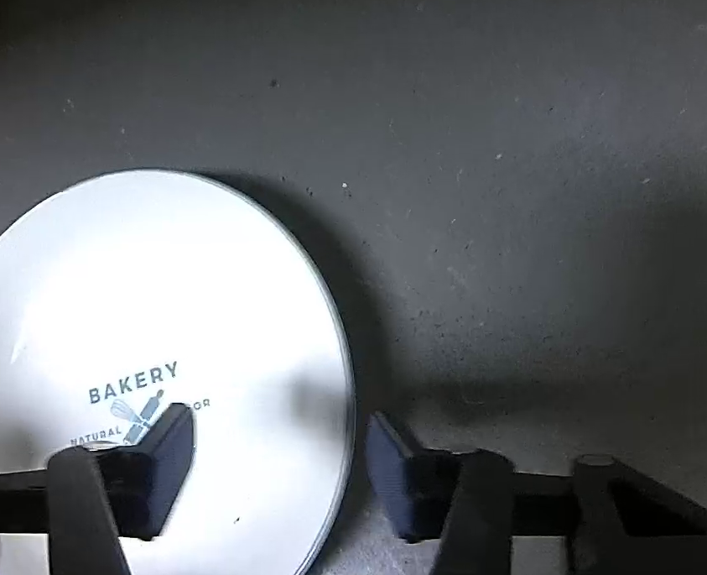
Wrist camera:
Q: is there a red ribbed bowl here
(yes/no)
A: no
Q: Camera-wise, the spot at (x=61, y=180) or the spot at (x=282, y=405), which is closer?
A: spot at (x=282, y=405)
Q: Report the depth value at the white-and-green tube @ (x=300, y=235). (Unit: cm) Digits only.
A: not in view
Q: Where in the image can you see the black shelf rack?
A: black shelf rack not visible
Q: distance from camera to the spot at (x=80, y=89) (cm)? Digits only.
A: 27.5
